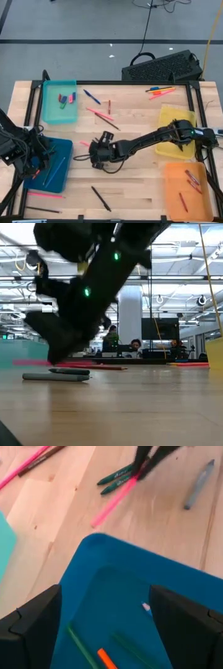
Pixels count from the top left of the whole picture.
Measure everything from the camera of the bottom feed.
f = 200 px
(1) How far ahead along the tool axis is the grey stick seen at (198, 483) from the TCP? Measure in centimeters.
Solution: roughly 19.2 centimeters
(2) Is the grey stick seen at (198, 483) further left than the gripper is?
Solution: no
